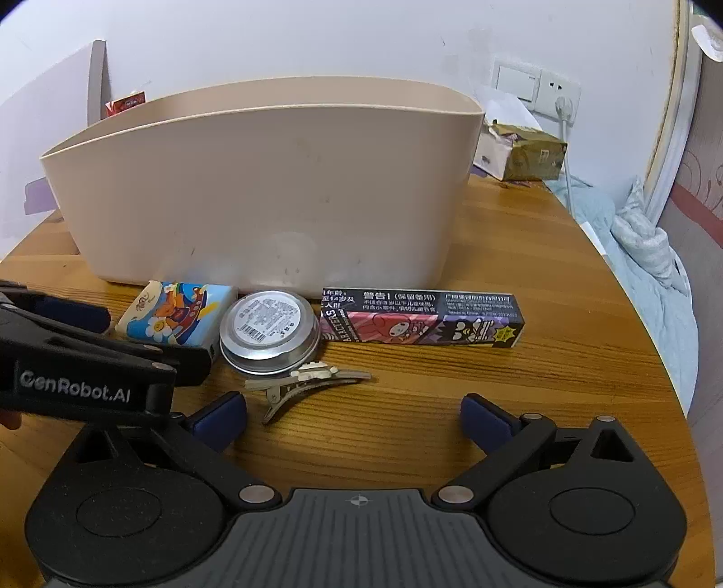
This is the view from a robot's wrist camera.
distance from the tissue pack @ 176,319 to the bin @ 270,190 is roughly 8.5 cm
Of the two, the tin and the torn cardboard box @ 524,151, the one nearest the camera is the tin.
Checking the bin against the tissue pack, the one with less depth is the bin.
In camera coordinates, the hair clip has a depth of 15.2 cm.
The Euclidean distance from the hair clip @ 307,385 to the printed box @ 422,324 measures 6.5 cm.
